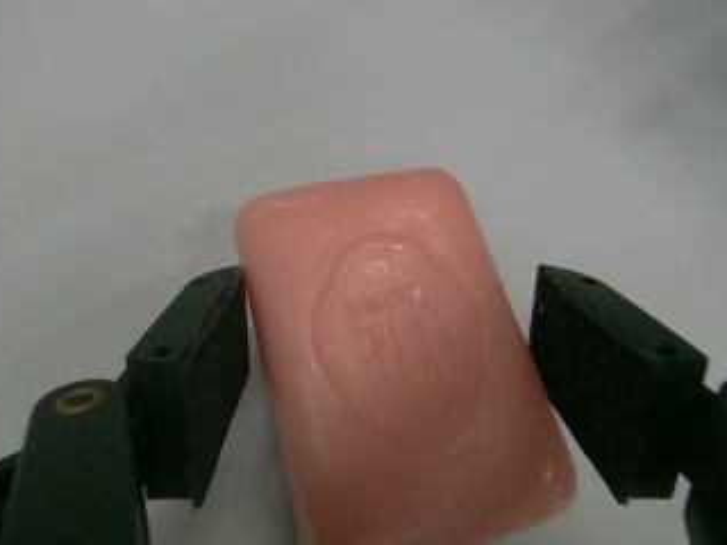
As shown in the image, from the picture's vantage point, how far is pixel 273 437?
111mm

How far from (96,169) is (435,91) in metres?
0.102

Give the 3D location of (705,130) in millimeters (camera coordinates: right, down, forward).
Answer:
(113, -47, 167)

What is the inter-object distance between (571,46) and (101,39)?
0.503 ft

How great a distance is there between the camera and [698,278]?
0.145 meters

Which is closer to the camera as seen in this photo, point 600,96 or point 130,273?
point 130,273

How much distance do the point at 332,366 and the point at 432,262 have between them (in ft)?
0.107

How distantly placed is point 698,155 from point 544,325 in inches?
4.38

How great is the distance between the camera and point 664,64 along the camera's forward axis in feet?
0.578

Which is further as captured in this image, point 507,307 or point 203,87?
point 203,87

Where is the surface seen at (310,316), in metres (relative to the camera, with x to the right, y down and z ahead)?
(-0.011, 0.009, 0.100)

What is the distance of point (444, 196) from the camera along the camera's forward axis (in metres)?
0.115

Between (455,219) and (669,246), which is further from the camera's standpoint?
(669,246)

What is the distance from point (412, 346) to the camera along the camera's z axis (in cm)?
8.5

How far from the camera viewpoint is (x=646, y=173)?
15.7cm

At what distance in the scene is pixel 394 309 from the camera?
97 millimetres

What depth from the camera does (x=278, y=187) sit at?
0.135 meters

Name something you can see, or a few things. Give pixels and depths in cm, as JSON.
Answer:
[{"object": "pink soap bar", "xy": [403, 350], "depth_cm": 8.4}]
